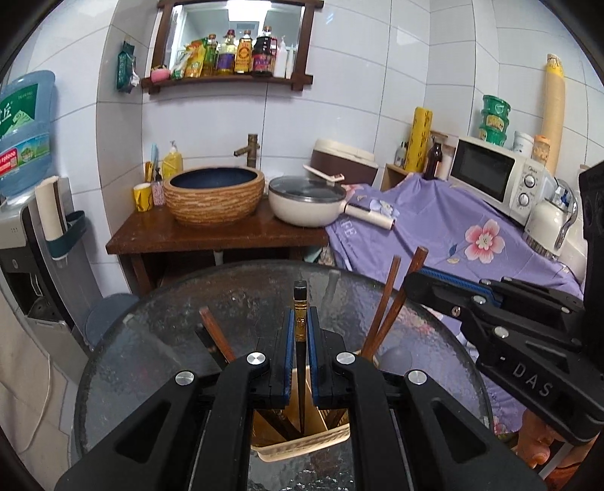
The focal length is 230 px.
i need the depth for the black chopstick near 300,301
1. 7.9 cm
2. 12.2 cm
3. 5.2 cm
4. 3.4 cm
2
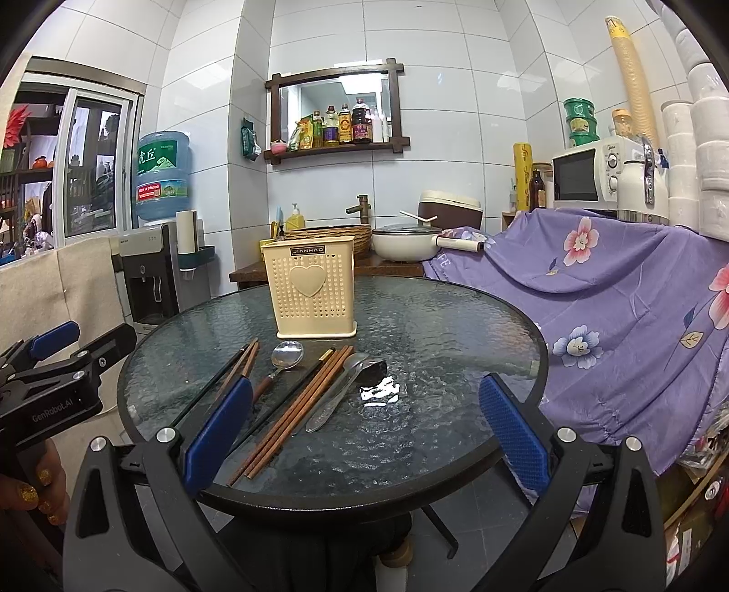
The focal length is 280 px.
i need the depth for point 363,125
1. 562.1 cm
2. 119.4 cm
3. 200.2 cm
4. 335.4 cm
2
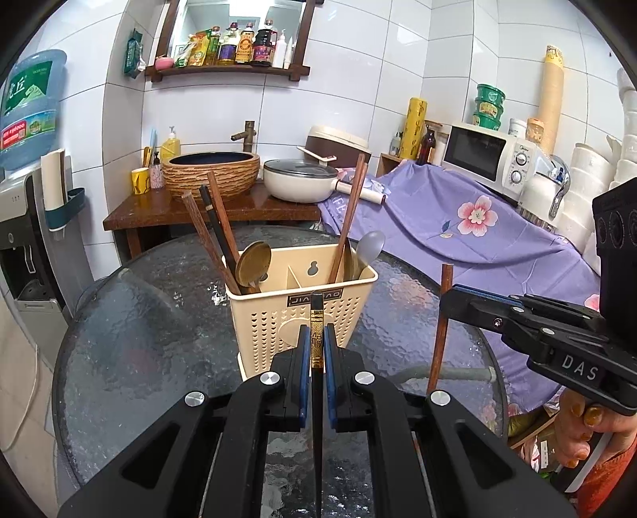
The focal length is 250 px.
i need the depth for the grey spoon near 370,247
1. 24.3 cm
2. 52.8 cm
1
